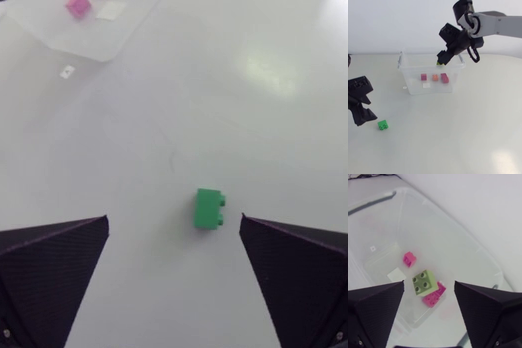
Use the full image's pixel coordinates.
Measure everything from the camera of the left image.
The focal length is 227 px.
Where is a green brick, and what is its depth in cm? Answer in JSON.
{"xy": [209, 209], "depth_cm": 17.6}
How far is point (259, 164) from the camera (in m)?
0.207
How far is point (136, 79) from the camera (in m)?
0.244
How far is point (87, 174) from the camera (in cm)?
23.1
